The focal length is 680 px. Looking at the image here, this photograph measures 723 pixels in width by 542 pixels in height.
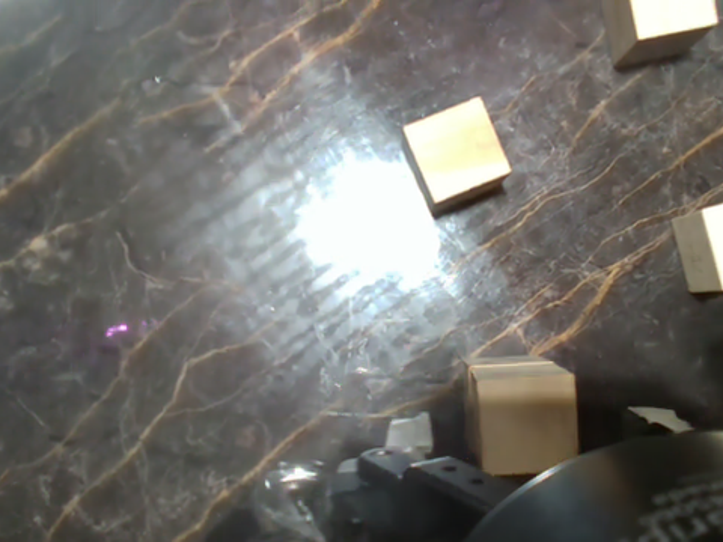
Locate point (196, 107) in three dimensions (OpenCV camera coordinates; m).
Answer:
(-0.065, -0.065, 0.276)

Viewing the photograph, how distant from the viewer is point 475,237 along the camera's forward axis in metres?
0.268

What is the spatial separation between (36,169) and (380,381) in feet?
0.521

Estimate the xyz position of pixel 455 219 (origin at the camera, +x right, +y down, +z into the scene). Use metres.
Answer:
(0.037, -0.021, 0.268)

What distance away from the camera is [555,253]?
0.265 m

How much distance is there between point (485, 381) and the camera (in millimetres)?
194

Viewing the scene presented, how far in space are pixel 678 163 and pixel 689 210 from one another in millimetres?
19

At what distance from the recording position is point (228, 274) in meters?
0.273

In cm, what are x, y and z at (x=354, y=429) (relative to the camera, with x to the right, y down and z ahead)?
(-0.3, 6.2, 26.8)

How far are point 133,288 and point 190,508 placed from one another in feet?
0.291

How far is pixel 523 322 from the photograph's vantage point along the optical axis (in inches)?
10.45

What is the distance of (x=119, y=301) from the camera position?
0.276 meters

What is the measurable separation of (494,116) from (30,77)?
18.4cm

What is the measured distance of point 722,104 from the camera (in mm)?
263

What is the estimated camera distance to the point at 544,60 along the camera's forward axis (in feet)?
0.879

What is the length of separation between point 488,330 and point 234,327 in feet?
0.329

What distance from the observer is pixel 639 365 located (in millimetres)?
262

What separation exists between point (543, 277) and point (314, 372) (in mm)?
98
